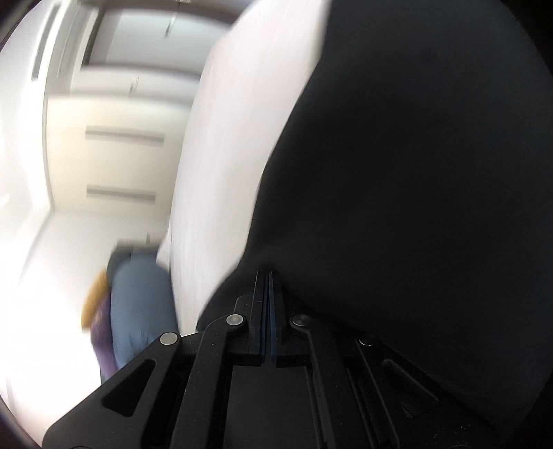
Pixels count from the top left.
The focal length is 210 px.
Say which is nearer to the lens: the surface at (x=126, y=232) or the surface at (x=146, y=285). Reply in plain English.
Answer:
In the depth comparison of the surface at (x=126, y=232) and the surface at (x=146, y=285), the closer one is the surface at (x=146, y=285).
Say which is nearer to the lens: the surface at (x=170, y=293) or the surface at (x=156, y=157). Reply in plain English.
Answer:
In the depth comparison of the surface at (x=170, y=293) and the surface at (x=156, y=157), the closer one is the surface at (x=170, y=293).
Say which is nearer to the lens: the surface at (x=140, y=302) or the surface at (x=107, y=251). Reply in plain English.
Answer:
In the depth comparison of the surface at (x=140, y=302) and the surface at (x=107, y=251), the closer one is the surface at (x=140, y=302).
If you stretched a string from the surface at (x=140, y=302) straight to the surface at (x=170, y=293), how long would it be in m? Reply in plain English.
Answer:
The Euclidean distance from the surface at (x=140, y=302) to the surface at (x=170, y=293) measures 0.21m.
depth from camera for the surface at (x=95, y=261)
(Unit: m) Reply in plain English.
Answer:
The depth of the surface at (x=95, y=261) is 1.97m.
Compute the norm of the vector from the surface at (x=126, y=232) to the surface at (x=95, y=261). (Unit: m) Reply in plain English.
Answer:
As the crow flies, the surface at (x=126, y=232) to the surface at (x=95, y=261) is 0.68m.
